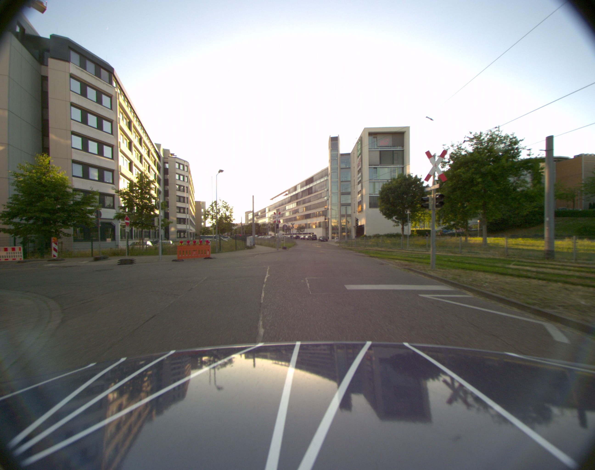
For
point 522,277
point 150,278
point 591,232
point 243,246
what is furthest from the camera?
point 591,232

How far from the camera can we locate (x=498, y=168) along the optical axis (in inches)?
616

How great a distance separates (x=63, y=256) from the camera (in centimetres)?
1627

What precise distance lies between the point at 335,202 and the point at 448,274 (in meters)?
50.4

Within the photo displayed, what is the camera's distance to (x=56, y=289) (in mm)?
7287

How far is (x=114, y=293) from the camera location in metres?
6.52

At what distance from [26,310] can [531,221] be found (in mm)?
72589

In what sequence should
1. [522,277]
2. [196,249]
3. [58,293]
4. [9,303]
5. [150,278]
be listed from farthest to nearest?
1. [196,249]
2. [150,278]
3. [522,277]
4. [58,293]
5. [9,303]

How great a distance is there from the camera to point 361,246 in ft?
82.1

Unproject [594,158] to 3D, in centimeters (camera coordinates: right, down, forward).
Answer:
(8357, -2225, 5909)

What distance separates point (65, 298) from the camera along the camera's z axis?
6.03 m

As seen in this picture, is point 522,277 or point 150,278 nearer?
point 522,277

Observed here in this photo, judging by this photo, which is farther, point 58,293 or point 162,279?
point 162,279

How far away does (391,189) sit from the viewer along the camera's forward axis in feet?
106

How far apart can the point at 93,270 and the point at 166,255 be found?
19.4 feet

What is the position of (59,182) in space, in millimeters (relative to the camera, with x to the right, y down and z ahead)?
(-20292, -4626, 17711)

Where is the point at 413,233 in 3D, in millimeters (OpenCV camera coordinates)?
(25787, -970, 46715)

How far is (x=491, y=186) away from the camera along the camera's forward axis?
53.3ft

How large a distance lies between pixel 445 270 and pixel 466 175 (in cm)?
1265

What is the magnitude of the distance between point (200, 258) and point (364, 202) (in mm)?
39129

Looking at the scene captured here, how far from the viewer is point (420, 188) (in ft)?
99.6

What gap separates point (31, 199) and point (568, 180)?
111m

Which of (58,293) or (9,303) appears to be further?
(58,293)
